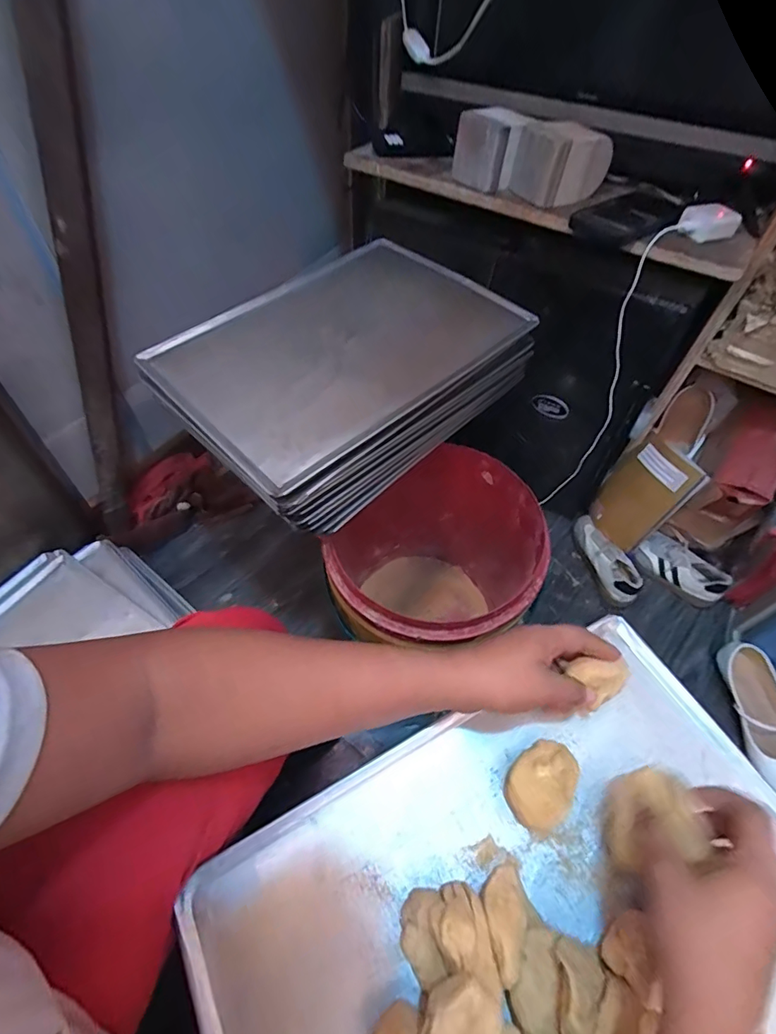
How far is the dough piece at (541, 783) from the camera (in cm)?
38.4
